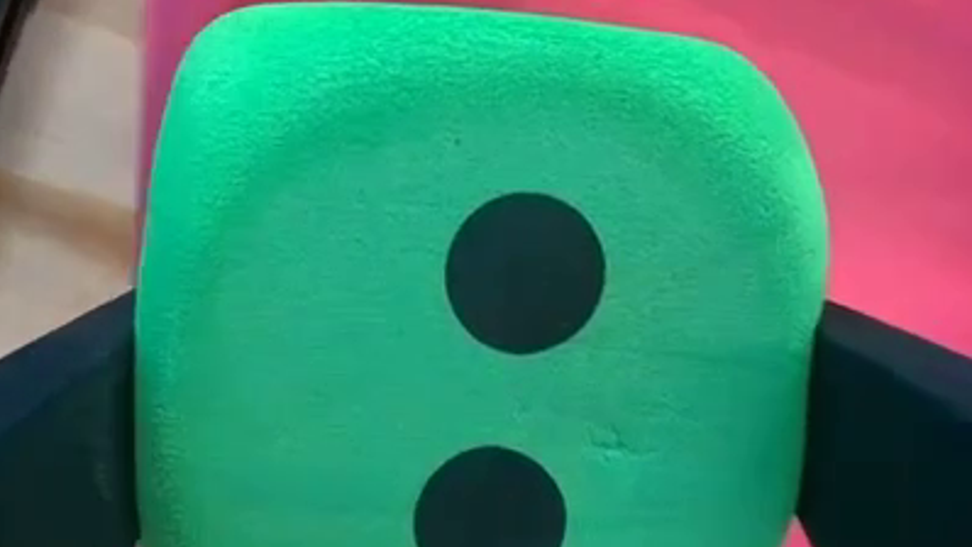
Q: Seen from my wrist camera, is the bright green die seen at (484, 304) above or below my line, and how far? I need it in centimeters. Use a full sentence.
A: In tool coordinates, the vertical delta from the gripper's pointing axis to the bright green die seen at (484, 304) is 1.4 cm up.
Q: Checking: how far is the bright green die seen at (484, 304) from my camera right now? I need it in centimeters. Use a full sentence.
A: The bright green die seen at (484, 304) is at a depth of 8.2 cm.
